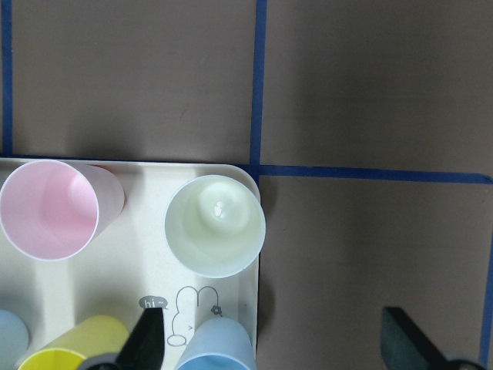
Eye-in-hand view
how far till the fingertips are even with the pale blue cup at x=219, y=346
Answer in m.
Answer: 0.122 m
Which one, up or down in the camera frame, makes the tool point straight at the pale blue cup at x=219, y=346?
Answer: Down
Work out how far left or right the pale blue cup at x=219, y=346 is from the claw. Answer in m.
Answer: Left 0.037 m
